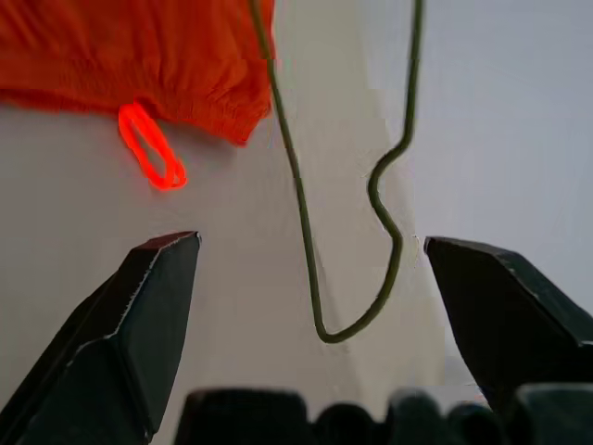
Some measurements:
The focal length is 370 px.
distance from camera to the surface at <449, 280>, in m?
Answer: 0.090 m.
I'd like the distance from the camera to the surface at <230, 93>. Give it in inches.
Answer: The depth is 12.3 in.
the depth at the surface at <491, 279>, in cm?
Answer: I'd say 7.3 cm.
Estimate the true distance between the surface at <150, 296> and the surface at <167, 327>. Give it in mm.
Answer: Just about 12 mm.
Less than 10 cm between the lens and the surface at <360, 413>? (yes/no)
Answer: Yes
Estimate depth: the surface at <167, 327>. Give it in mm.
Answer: That's 75 mm.
